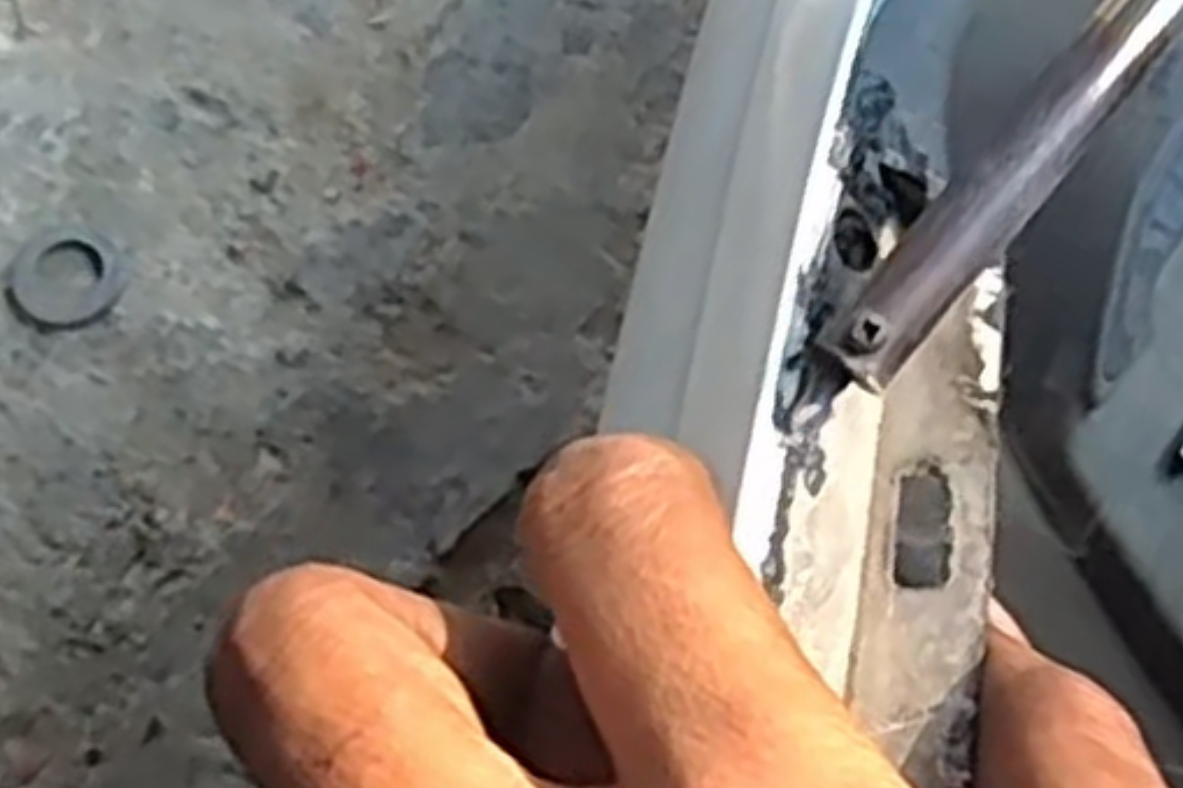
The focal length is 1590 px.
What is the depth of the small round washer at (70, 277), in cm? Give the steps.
Edges: (3, 284), (122, 284)
Actual size ~ 5.0 cm
Size in pixels = 122 - 3 = 119 px
Depth = focal length * actual size / size in pixels = 1590 * 5.0 / 119 = 66.8 cm
